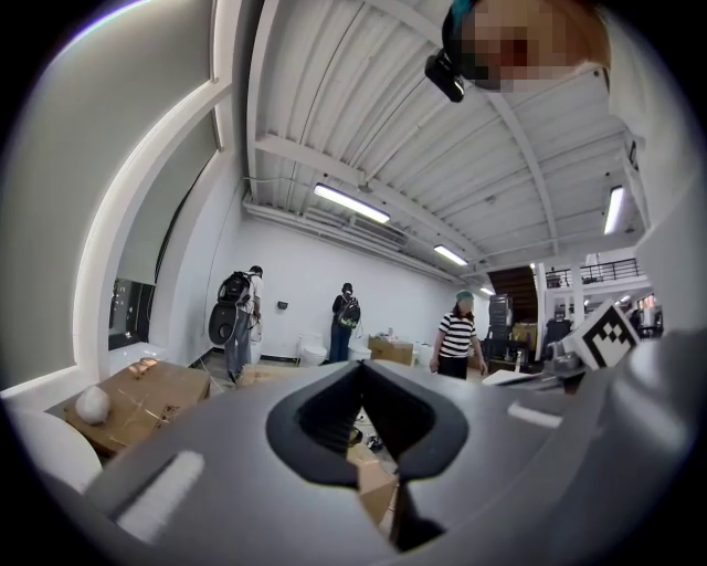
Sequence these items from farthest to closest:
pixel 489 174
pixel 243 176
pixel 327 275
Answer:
1. pixel 327 275
2. pixel 243 176
3. pixel 489 174

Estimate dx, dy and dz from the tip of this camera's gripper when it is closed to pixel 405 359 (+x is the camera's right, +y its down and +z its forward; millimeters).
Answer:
(903, 1383, 2733)

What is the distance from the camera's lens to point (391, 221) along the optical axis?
2.908 meters

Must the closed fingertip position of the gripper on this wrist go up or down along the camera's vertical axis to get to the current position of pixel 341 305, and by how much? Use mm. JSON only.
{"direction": "down", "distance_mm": 325}

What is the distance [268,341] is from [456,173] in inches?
143.33

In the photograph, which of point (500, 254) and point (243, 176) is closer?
point (243, 176)

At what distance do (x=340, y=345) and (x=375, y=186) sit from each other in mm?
2396

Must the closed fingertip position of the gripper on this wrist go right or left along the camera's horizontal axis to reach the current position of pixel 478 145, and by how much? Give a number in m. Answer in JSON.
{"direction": "right", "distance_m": 1.245}

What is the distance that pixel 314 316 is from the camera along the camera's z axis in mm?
2911

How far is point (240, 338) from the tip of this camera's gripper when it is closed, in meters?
2.059

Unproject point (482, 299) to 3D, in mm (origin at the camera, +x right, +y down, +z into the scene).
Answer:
(4554, 615, 5192)

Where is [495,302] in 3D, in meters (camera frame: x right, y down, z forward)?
(3.601, 0.526, 3.571)

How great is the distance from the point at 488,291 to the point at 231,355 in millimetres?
6656

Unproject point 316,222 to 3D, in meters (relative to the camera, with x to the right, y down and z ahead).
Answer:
(-0.683, -1.015, 2.709)

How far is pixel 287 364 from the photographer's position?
2487mm

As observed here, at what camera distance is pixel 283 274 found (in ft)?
9.069

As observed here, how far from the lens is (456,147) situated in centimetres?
130.3

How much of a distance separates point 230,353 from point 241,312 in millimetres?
490

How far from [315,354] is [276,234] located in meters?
2.143

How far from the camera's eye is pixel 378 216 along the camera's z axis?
2.283 meters

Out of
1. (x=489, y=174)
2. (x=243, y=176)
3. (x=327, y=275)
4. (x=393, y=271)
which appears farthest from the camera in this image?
(x=393, y=271)

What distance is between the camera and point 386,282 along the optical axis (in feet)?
12.205

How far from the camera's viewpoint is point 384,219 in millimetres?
2331

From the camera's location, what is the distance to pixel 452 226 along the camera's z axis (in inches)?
107.14

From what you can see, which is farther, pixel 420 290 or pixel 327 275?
pixel 420 290

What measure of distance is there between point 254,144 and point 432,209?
2583 millimetres
